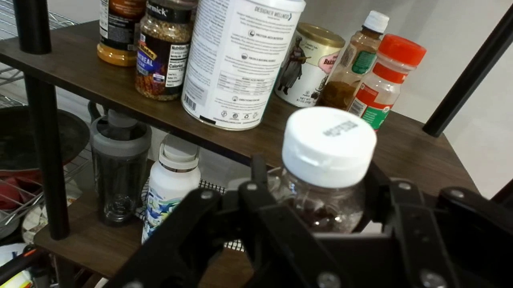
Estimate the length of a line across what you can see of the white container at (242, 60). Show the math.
Real size ~ 9.3 cm
Edges: (190, 49), (280, 68)
Size in the image = sqrt((280 - 190)**2 + (68 - 49)**2) = 92 px
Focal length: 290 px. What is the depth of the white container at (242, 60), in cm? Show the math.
Depth = focal length * real size / size in the image = 290 * 9.3 / 92 = 29.3 cm
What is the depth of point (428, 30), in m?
0.557
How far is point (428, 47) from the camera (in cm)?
57.0
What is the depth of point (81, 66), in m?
0.338
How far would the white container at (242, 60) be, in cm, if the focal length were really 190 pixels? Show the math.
Depth = focal length * real size / size in the image = 190 * 9.3 / 92 = 19.2 cm
